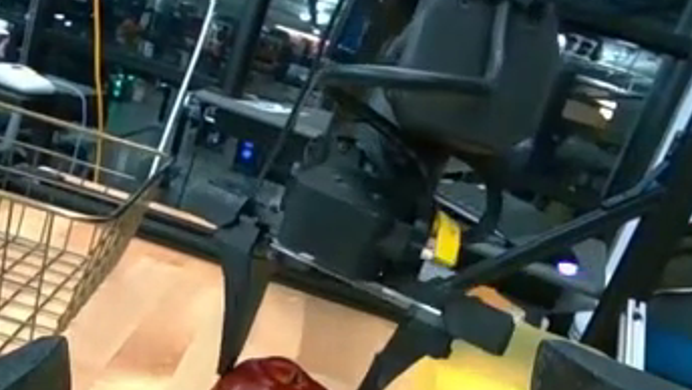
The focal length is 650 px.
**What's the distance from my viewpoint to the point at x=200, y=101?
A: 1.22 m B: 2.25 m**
A

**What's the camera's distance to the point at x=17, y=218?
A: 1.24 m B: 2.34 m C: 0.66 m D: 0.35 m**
C

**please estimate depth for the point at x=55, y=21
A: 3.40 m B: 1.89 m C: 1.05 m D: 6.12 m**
A

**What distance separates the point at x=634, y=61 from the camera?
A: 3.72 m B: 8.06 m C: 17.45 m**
A

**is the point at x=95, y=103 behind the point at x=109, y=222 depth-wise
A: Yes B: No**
A

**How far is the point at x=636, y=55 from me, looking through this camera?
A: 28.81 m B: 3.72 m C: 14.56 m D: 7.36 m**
B

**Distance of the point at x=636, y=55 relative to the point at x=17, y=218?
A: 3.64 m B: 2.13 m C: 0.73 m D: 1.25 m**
A

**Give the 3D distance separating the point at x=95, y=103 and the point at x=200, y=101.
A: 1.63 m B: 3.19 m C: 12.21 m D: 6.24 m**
A

